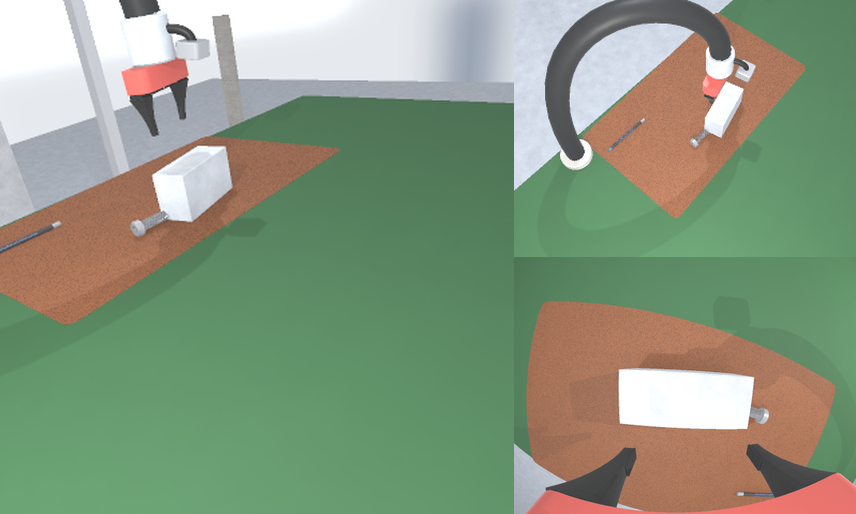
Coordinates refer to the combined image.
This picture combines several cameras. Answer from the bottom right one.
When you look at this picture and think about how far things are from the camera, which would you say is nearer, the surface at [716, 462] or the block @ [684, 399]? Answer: the block @ [684, 399]
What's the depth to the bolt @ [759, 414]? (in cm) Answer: 22.3cm
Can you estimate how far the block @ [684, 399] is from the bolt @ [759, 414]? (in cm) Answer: 13.7cm
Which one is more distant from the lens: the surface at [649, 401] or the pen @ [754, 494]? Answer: the pen @ [754, 494]
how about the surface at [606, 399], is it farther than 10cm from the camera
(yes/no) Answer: yes
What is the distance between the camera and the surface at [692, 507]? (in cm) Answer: 26.5cm
